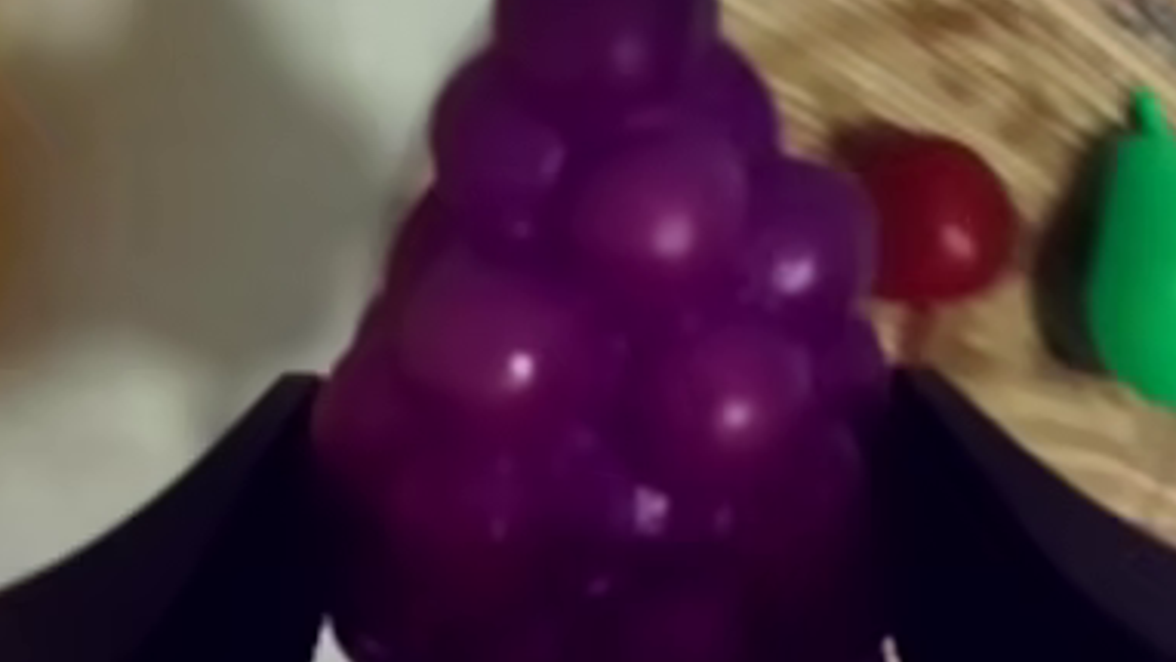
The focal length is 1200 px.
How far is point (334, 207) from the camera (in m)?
0.325
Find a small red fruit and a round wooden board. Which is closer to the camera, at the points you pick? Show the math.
Small red fruit: at (937, 195), depth ≈ 30.7 cm
Round wooden board: at (958, 4), depth ≈ 34.6 cm
Comparison: 30.7 < 34.6
Closer: small red fruit
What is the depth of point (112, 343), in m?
0.317
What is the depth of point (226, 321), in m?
0.322
